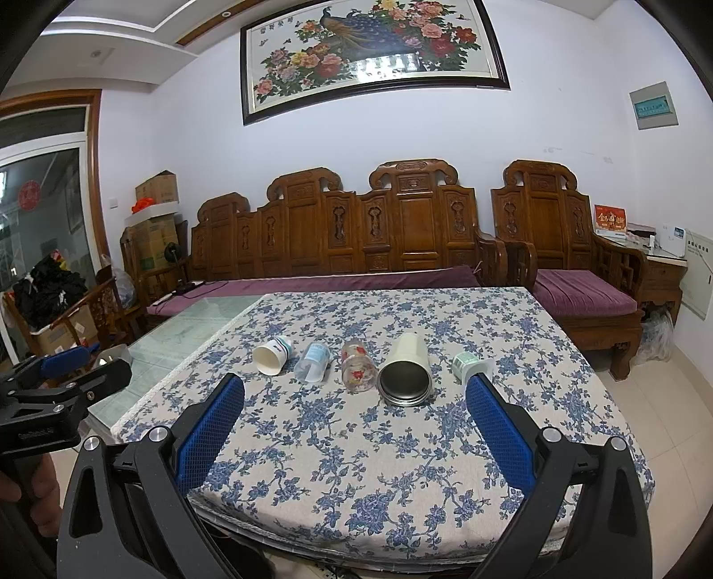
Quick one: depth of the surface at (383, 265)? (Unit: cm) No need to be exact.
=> 157 centimeters
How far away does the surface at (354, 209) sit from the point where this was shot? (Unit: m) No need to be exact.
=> 1.58 meters
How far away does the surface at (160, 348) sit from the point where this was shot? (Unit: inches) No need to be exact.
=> 28 inches
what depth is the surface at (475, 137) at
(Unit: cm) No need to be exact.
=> 130 centimeters
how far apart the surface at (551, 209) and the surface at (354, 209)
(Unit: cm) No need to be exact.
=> 120 centimeters
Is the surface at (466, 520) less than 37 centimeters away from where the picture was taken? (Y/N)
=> Y
